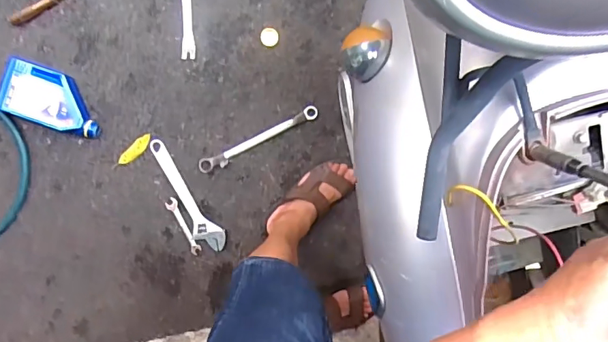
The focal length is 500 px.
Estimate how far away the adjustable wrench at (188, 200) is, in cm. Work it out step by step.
Opposite edges: (149, 145), (222, 250)
Real size across the view ~ 30.2 cm
Size in pixels = sqrt((222 - 149)**2 + (250 - 145)**2) = 128 px
Distance from the camera = focal length * real size / size in pixels = 500 * 30.2 / 128 = 118.0 cm
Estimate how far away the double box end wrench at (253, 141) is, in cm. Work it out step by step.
Opposite edges: (199, 169), (318, 110)
Real size across the view ~ 31.5 cm
Size in pixels = sqrt((318 - 199)**2 + (169 - 110)**2) = 133 px
Distance from the camera = focal length * real size / size in pixels = 500 * 31.5 / 133 = 118.4 cm
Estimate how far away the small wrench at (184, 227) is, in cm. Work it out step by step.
Opposite edges: (169, 198), (198, 255)
Real size across the view ~ 15.1 cm
Size in pixels = sqrt((198 - 169)**2 + (255 - 198)**2) = 64 px
Distance from the camera = focal length * real size / size in pixels = 500 * 15.1 / 64 = 118.0 cm
